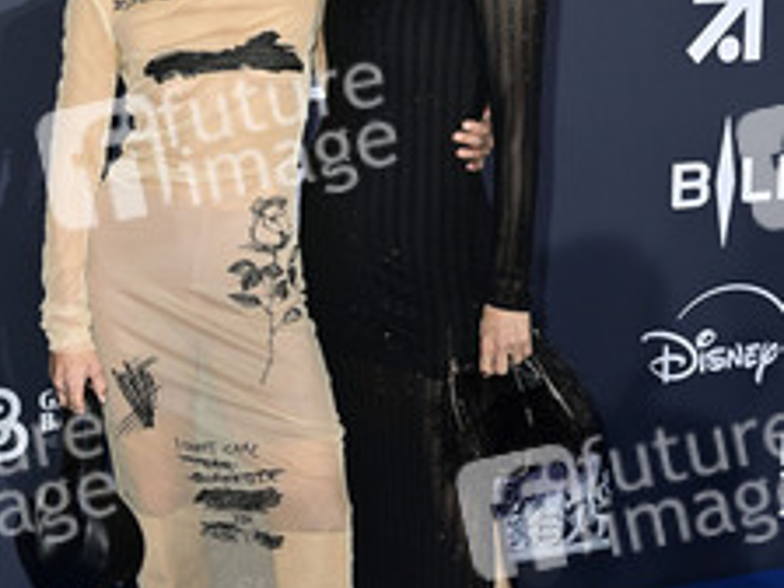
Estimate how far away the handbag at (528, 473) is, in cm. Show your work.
Edge pixels: (537, 338), (574, 555)
True size: about 32.2 cm
Size in the image = sqrt((574 - 537)^2 + (555 - 338)^2) = 220 px
Focal length: about 1560 px
Depth = focal length * true size / size in the image = 1560 * 32.2 / 220 = 228.3 cm
